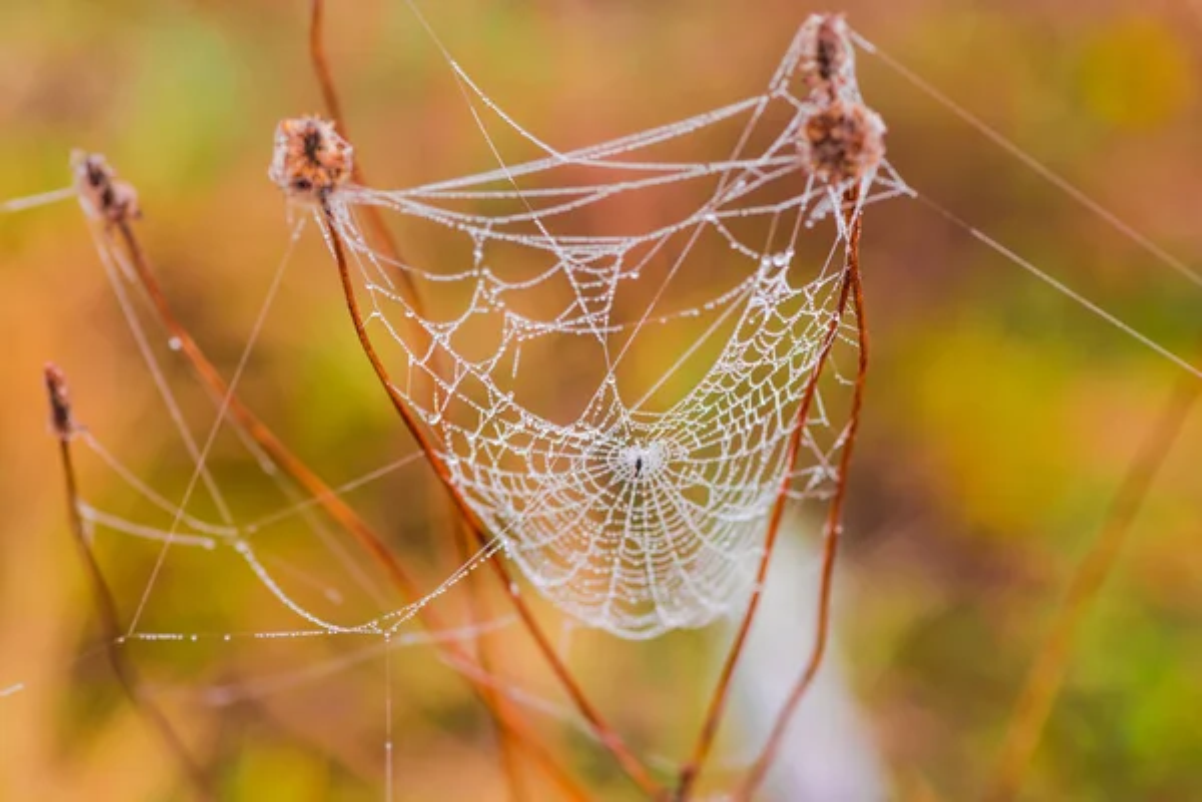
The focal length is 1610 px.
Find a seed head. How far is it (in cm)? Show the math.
Location: (826, 57)
Endpoints: (824, 15), (828, 101)
Apparent span = sqrt((828 - 824)^2 + (101 - 15)^2) = 86 px
Physical span: about 1.4 cm
Distance = focal length * physical span / apparent span = 1610 * 1.4 / 86 = 26.2 cm
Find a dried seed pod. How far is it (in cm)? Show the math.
Location: (309, 159)
Endpoints: (295, 119), (323, 199)
Apparent span = sqrt((323 - 295)^2 + (199 - 119)^2) = 85 px
Physical span: about 1.4 cm
Distance = focal length * physical span / apparent span = 1610 * 1.4 / 85 = 26.5 cm
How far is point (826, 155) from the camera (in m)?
0.258
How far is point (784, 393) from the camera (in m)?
0.388
